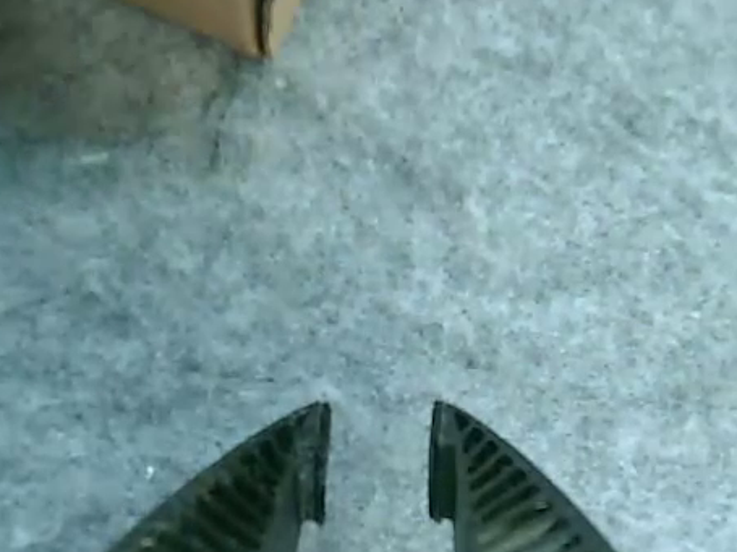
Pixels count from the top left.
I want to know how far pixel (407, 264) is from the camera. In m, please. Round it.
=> 0.14 meters
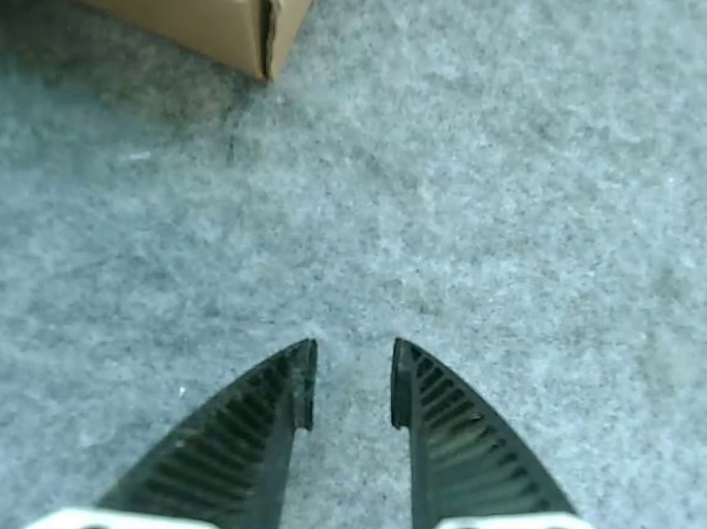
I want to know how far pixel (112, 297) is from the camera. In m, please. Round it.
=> 0.13 meters
